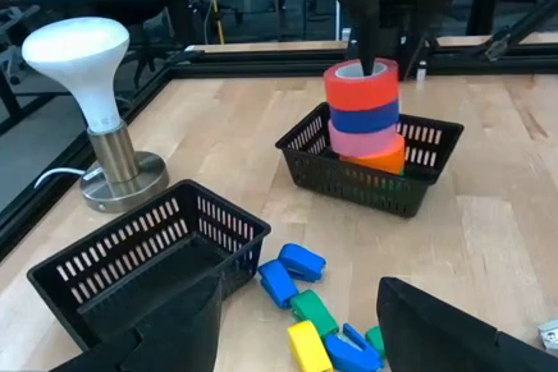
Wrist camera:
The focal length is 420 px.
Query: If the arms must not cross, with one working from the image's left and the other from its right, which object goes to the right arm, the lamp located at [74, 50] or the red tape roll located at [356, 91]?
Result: The red tape roll
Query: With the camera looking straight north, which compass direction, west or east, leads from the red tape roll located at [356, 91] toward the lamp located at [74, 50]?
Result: West
